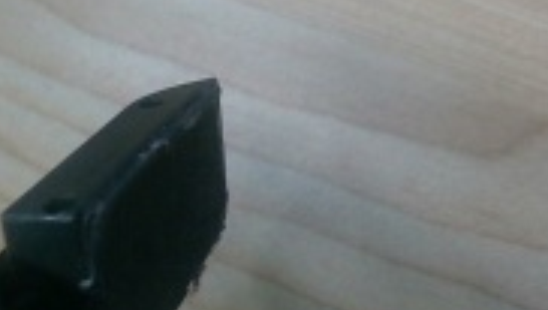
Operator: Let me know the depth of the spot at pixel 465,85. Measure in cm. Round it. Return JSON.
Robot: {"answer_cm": 12}
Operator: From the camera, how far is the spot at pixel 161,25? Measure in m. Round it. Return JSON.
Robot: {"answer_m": 0.14}
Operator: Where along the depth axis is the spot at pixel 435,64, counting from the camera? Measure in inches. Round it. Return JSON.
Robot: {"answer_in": 5}
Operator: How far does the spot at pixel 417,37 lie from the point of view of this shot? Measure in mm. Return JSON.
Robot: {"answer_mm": 130}
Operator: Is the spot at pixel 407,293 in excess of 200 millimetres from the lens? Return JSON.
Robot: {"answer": false}
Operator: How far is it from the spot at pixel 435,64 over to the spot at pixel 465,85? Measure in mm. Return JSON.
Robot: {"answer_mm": 8}
